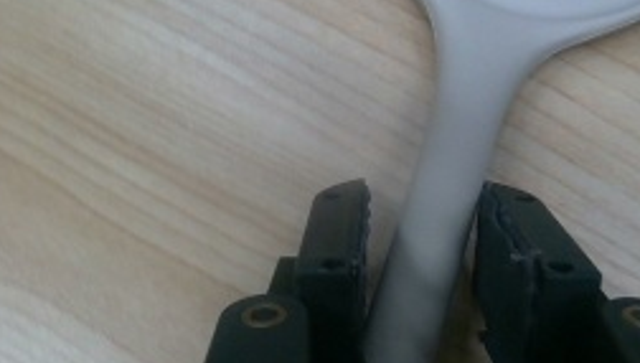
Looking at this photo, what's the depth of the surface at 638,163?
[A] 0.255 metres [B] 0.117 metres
[B] 0.117 metres
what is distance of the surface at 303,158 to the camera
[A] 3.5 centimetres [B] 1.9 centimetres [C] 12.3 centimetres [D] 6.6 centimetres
[C] 12.3 centimetres
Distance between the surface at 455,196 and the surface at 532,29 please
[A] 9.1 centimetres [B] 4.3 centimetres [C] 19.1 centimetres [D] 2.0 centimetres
[B] 4.3 centimetres
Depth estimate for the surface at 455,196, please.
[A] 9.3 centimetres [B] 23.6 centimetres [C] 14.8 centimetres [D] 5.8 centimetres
[A] 9.3 centimetres
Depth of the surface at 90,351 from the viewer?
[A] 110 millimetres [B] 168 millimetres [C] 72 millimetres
[A] 110 millimetres
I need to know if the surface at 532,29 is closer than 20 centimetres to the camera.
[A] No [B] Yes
[B] Yes
